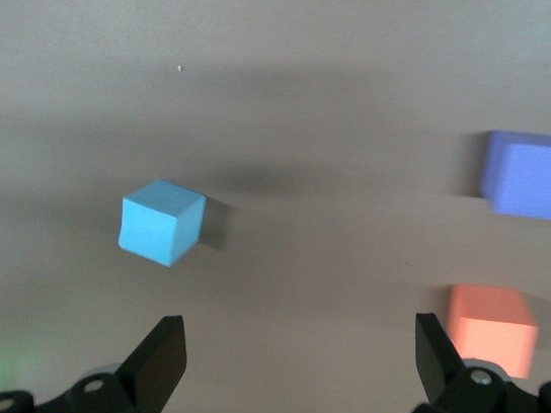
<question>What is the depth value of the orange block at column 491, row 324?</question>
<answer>From the viewpoint of this photo, the orange block at column 491, row 324 is 36.0 centimetres away.</answer>
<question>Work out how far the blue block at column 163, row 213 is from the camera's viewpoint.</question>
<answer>As far as I can tell, the blue block at column 163, row 213 is 39.2 centimetres from the camera.</answer>
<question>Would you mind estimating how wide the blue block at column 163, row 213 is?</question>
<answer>A grasp on the blue block at column 163, row 213 requires a jaw opening of about 8.7 centimetres.</answer>
